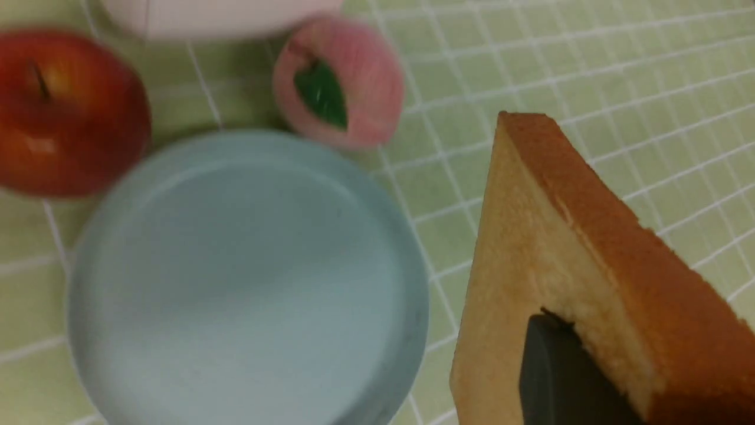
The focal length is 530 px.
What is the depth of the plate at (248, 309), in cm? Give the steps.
Physical size ≈ 19.4 cm
Edges: (71, 277), (427, 277)
Apparent size = 427 − 71 = 356 px
Depth = focal length × physical size ÷ apparent size = 530 × 19.4 ÷ 356 = 28.9 cm
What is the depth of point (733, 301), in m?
0.499
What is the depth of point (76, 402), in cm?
24.0
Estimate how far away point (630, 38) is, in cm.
56.7
